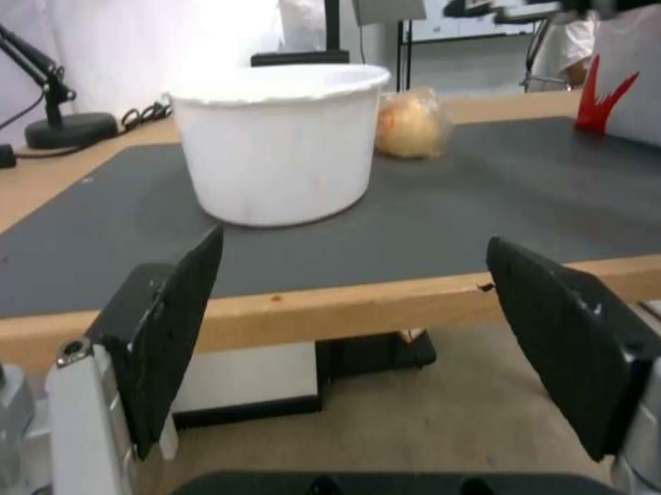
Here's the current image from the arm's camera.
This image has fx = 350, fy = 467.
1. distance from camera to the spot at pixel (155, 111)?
77.5 centimetres
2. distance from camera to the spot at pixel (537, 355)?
9.8 centimetres
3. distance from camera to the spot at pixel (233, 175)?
30.0 centimetres
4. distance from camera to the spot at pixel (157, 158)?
52.2 centimetres
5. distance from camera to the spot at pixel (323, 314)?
24.8 centimetres
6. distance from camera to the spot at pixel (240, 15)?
77.3 centimetres
